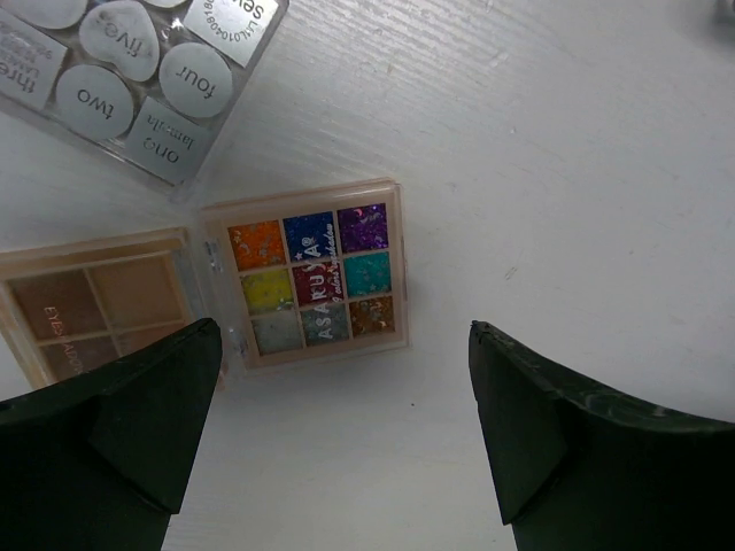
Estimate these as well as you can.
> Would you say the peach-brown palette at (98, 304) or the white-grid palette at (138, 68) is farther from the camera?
peach-brown palette
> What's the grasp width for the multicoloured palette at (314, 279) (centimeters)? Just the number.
6.3
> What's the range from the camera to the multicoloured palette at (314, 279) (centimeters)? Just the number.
16.8
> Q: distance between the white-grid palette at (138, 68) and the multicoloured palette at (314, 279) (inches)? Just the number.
3.4
